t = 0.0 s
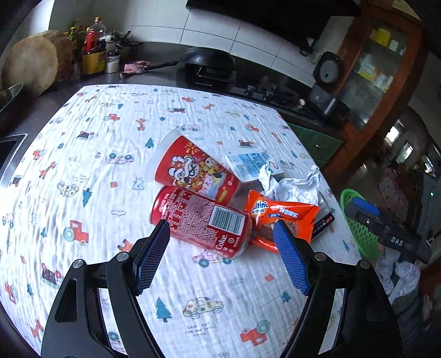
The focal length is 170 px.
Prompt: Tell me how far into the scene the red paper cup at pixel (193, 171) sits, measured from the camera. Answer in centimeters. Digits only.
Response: 21.3

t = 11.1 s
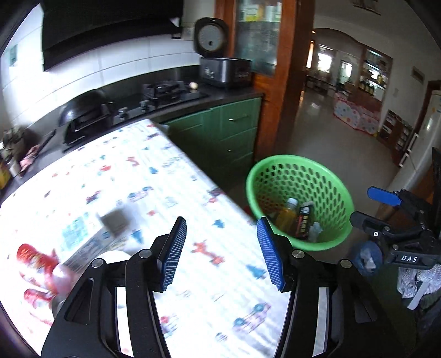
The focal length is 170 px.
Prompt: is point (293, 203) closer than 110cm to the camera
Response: yes

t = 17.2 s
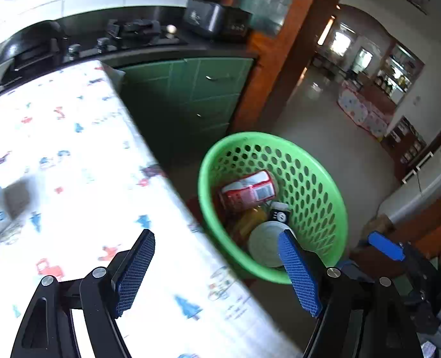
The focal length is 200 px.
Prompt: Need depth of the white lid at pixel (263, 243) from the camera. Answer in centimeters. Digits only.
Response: 37.6

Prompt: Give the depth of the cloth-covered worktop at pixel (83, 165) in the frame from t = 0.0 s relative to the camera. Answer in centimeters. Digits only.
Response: 22.7

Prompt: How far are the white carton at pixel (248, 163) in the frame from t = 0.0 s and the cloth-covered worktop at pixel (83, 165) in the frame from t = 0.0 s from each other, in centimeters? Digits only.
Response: 30.0

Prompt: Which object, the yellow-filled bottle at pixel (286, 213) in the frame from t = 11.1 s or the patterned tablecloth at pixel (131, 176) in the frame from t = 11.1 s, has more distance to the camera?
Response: yellow-filled bottle

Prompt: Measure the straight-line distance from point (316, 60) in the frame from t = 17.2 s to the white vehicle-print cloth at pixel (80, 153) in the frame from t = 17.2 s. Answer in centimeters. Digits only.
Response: 621.3

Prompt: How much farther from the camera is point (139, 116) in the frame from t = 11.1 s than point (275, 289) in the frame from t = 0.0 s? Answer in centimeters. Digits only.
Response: 42.2

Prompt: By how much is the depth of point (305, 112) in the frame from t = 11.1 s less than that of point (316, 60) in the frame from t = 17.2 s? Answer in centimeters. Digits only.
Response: 157.7

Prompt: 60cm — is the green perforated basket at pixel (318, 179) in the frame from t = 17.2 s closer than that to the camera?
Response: yes

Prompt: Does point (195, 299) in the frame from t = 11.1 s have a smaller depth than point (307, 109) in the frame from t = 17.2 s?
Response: yes

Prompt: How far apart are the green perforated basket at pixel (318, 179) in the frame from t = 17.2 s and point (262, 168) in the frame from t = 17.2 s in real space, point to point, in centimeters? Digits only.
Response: 12.4

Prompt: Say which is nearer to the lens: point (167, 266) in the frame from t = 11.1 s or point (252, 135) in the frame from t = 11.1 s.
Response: point (167, 266) in the frame from t = 11.1 s

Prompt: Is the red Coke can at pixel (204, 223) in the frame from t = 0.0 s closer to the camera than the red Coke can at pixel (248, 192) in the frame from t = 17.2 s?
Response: yes

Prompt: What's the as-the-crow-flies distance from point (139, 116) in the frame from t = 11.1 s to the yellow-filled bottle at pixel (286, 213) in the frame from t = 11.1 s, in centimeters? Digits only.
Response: 66.2

